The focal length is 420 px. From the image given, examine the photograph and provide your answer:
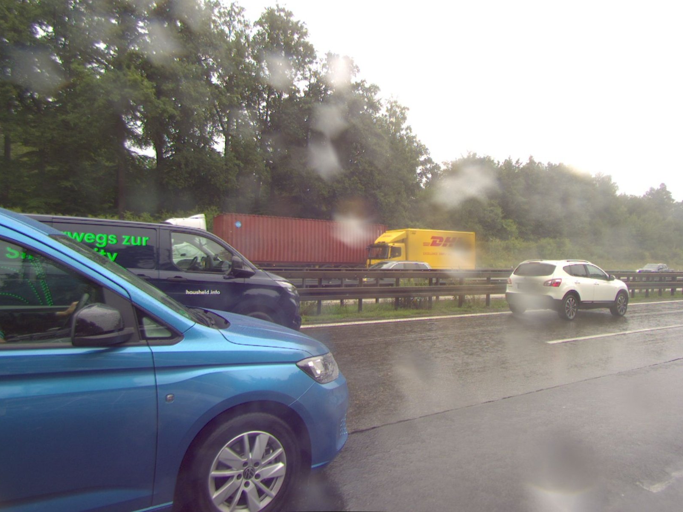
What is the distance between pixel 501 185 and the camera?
7585 cm

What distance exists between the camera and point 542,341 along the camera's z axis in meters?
11.0

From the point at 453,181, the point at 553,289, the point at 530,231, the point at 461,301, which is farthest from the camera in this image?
the point at 530,231

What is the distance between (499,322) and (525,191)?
2966 inches

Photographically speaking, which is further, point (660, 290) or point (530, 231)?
point (530, 231)

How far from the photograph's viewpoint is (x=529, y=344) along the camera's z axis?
1128 cm

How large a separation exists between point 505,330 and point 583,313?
7.04 feet

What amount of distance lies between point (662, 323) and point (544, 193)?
2991 inches

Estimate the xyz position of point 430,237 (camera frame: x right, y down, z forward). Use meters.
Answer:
(5.97, -1.22, 28.15)

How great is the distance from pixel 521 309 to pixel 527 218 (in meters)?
73.6

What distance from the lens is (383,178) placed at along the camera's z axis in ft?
204

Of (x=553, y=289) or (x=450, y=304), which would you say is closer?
(x=553, y=289)

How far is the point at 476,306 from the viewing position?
1388cm

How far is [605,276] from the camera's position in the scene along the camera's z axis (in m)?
12.4

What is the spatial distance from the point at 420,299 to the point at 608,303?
5.40 m

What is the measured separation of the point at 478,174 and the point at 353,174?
122ft

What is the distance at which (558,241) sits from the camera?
69607mm

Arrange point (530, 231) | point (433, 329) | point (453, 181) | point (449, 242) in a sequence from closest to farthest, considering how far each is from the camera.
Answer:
point (433, 329)
point (449, 242)
point (453, 181)
point (530, 231)

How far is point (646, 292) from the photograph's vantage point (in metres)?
20.9

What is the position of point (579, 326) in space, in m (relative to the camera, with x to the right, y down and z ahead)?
(6.61, 1.89, 11.73)

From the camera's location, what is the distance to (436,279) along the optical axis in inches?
595

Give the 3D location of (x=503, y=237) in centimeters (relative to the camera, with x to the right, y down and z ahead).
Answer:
(2431, -262, 6329)

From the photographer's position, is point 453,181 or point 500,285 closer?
point 500,285
